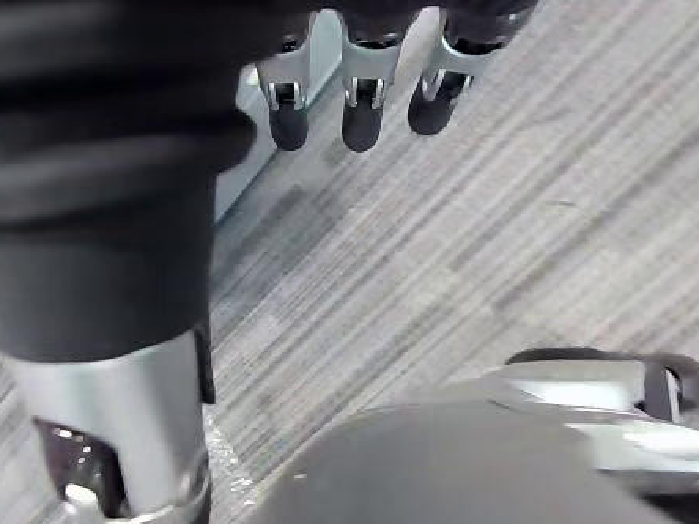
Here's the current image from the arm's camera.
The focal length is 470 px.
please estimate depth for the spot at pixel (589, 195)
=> about 52.5 centimetres
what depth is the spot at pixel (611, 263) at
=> about 51.2 centimetres
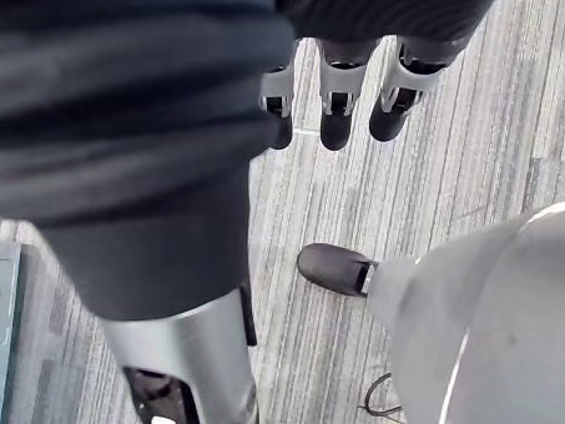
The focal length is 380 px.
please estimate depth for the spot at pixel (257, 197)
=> about 66.1 centimetres
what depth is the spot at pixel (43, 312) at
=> about 67.9 centimetres
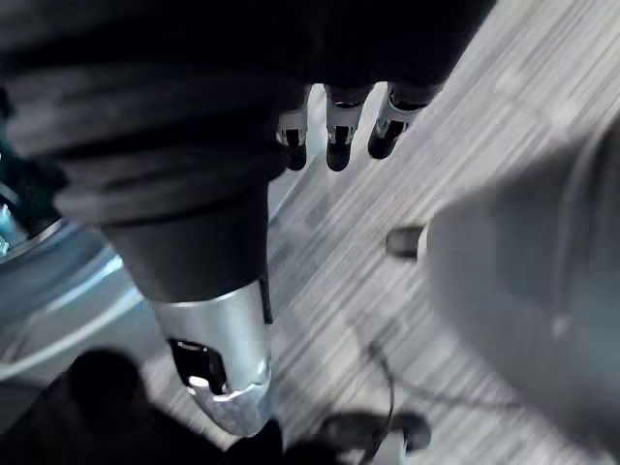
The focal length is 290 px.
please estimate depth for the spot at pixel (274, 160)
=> about 5.7 centimetres
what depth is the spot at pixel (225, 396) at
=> about 7.3 centimetres
